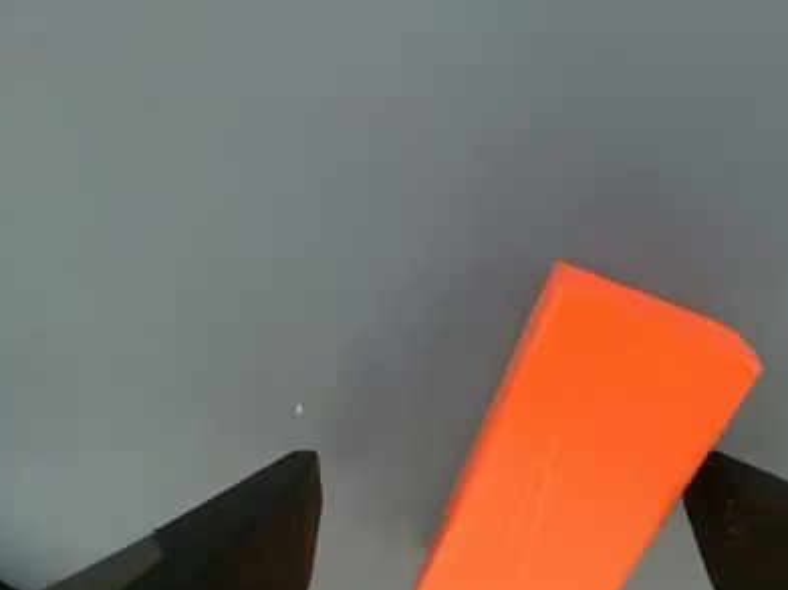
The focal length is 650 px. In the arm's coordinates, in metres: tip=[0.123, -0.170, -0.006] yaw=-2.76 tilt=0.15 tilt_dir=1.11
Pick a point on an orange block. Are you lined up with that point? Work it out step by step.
Orange block: pixel (631, 373)
Spot straight below the gripper: (499, 482)
Offset right in the picture ~ 0.019 m
Offset up in the picture ~ 0.023 m
Picture right, in the arm's axes = (cos(yaw), sin(yaw)) = (cos(-2.76), sin(-2.76)) = (-0.928, -0.372)
Picture up, in the arm's axes = (-sin(yaw), cos(yaw)) = (0.372, -0.928)
Move = offset right * picture right + offset up * picture up = 0.019 * (-0.928, -0.372) + 0.023 * (0.372, -0.928) = (-0.009, -0.028) m
Target = tip + move = (0.123, -0.170) + (-0.009, -0.028) = (0.114, -0.198) m
Distance to move = sqrt((-0.009)**2 + (-0.028)**2) = 0.029 m
Lined up (within 0.02 m)? 0.029 >= 0.02, so no
